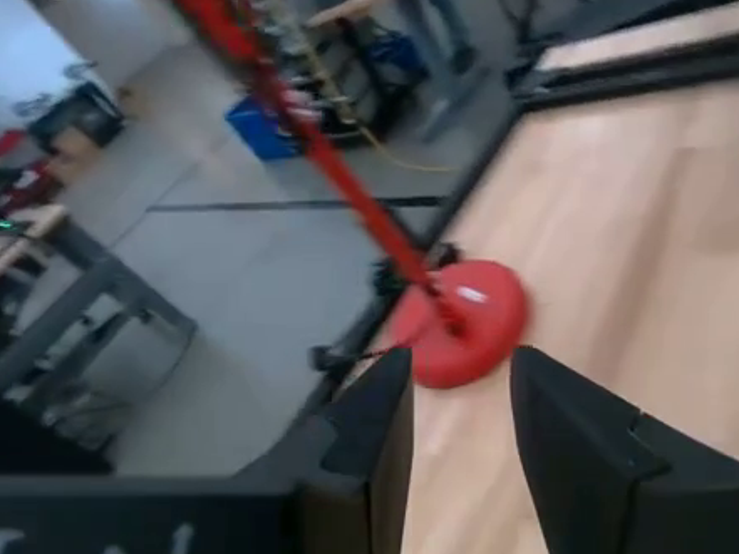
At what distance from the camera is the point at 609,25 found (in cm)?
119.9

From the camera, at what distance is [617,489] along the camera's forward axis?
0.194 feet

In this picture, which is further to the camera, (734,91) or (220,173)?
(220,173)

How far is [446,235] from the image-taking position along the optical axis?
0.69 m

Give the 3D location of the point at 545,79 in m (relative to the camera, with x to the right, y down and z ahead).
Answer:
(0.267, -0.299, 0.799)

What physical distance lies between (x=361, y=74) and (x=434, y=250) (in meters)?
2.78

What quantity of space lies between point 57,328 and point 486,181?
7.657 feet

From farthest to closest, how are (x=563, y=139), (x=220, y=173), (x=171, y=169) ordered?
(x=171, y=169), (x=220, y=173), (x=563, y=139)

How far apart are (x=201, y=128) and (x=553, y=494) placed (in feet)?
19.06

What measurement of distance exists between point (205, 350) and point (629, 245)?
2415 millimetres

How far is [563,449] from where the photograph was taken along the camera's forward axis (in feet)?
0.24

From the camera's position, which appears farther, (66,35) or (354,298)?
(66,35)

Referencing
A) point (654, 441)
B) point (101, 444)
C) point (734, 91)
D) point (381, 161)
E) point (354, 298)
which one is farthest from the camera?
point (381, 161)

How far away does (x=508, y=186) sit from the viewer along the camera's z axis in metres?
0.69

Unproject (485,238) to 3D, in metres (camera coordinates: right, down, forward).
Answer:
(0.140, -0.046, 0.642)

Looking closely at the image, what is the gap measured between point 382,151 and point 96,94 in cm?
387.4

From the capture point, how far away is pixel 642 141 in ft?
1.99

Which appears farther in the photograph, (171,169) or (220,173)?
(171,169)

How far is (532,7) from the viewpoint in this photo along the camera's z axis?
1.47 m

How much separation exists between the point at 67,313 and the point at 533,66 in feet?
7.23

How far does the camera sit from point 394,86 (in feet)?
11.07

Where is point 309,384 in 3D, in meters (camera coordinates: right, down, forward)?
(-0.221, 0.403, 2.069)

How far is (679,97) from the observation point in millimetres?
628
